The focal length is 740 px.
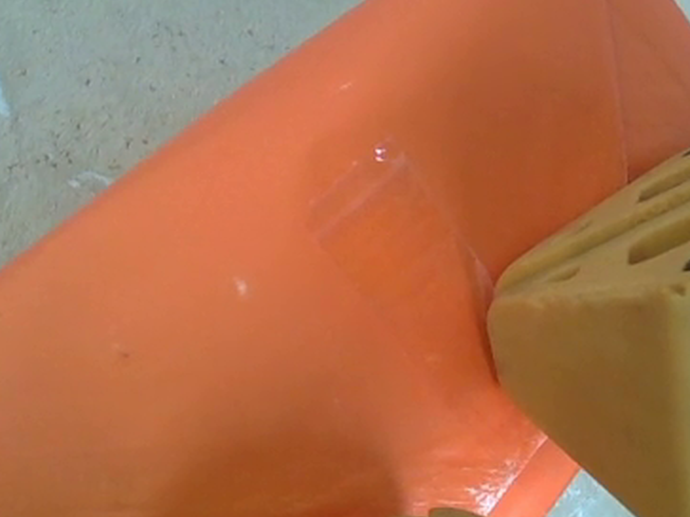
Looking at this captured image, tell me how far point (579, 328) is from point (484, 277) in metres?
0.022

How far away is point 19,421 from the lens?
0.257ft

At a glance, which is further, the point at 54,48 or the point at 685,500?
the point at 54,48

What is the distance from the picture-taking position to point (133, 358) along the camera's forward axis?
0.083 meters

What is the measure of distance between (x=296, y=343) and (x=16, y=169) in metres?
0.163

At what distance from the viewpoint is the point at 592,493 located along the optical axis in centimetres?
29.0

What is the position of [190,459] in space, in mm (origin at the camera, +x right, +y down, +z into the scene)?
(-17, 22, 84)

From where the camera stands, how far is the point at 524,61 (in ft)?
0.351

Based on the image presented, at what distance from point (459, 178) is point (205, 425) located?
0.150 feet

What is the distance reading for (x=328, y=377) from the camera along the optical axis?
0.300ft

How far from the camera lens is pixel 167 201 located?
0.287 ft

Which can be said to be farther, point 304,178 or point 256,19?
point 256,19

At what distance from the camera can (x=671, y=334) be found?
67 mm

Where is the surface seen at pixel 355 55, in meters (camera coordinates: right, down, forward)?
(0.002, -0.027, 0.098)

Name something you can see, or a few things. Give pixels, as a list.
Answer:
- clear tape strip (391, 224)

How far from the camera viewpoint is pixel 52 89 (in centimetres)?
22.8

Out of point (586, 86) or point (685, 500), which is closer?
point (685, 500)
